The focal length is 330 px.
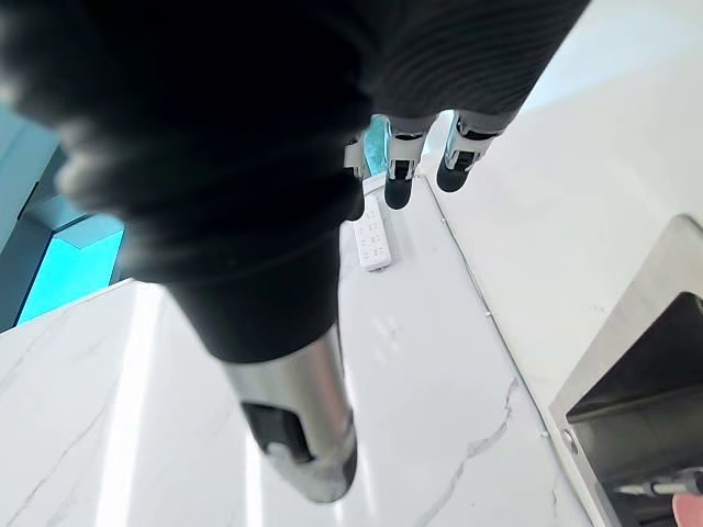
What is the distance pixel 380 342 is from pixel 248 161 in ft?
1.998

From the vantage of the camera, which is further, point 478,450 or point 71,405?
point 71,405

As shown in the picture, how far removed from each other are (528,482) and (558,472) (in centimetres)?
4.1

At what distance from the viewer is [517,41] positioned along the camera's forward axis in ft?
0.225

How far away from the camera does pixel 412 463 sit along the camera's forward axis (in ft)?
1.717

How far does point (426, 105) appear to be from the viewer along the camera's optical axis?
0.279 ft

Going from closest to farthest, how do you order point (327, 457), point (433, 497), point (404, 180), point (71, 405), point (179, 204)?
point (179, 204) < point (327, 457) < point (404, 180) < point (433, 497) < point (71, 405)

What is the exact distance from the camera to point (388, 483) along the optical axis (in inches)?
20.61

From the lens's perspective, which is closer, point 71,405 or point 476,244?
point 476,244

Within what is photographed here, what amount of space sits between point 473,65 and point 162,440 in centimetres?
81.1

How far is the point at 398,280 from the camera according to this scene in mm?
680

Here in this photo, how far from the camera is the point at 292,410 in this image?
6.5 cm

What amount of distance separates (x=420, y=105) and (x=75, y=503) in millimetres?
965

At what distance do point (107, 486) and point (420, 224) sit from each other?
0.834 meters

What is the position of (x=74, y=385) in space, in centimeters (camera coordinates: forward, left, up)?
(83.5, 67.6, -27.5)

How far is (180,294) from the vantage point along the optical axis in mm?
58

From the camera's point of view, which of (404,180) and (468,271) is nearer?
(404,180)

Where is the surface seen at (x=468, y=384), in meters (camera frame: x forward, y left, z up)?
(0.544, -0.204, -0.176)

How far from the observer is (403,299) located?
0.656 m

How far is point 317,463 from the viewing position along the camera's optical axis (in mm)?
70

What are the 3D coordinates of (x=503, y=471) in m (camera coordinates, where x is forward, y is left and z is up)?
(0.477, -0.229, -0.278)

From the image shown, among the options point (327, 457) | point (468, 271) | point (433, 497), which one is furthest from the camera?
point (468, 271)

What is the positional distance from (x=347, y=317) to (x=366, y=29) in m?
0.643
